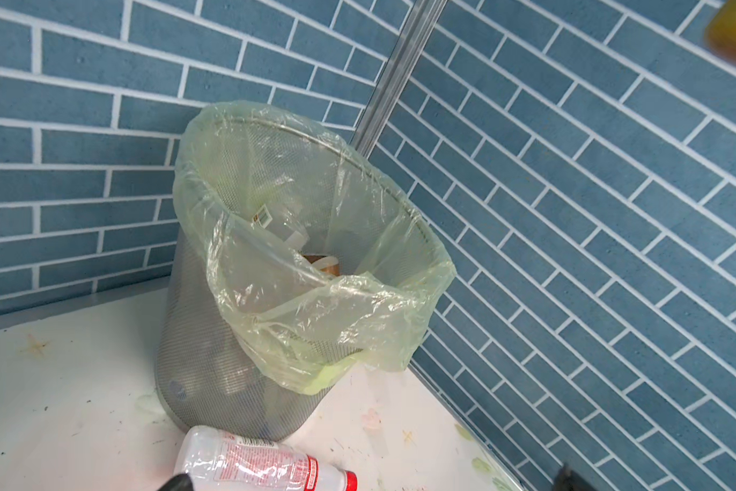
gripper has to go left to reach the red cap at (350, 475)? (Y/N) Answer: Y
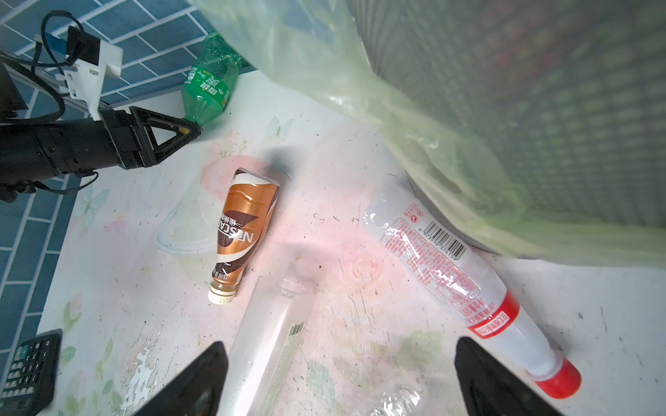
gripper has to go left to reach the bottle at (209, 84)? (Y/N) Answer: Y
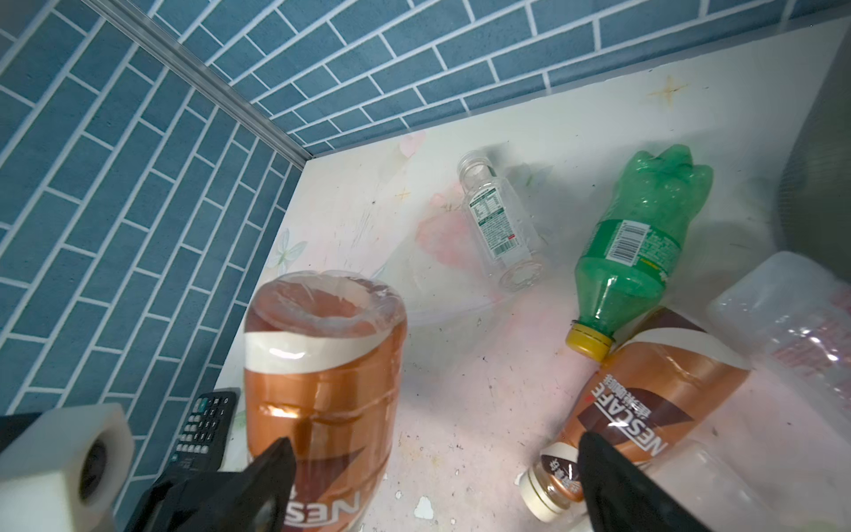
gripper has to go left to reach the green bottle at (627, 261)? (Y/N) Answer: N
